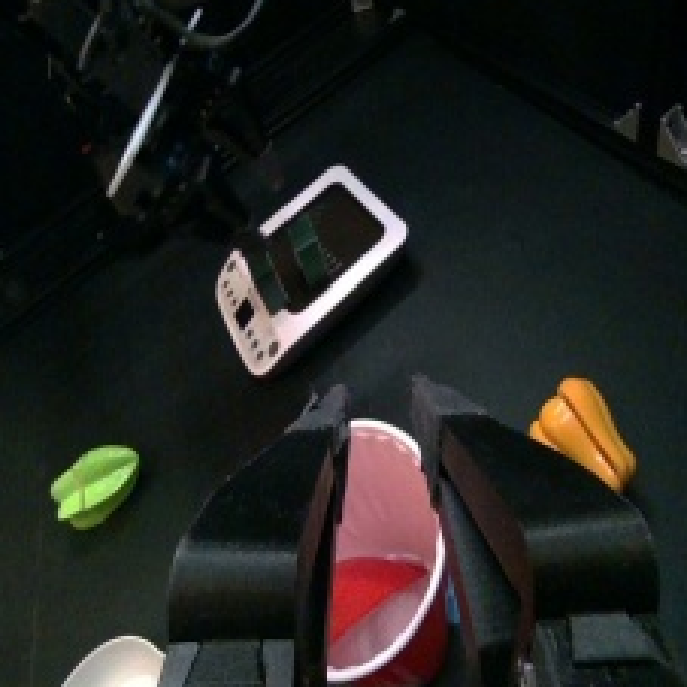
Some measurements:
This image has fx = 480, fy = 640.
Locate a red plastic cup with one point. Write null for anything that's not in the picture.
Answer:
column 379, row 582
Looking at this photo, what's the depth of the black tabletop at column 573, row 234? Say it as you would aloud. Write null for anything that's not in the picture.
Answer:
Forty-six centimetres
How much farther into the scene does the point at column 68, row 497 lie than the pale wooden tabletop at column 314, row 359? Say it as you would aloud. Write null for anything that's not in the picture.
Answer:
null
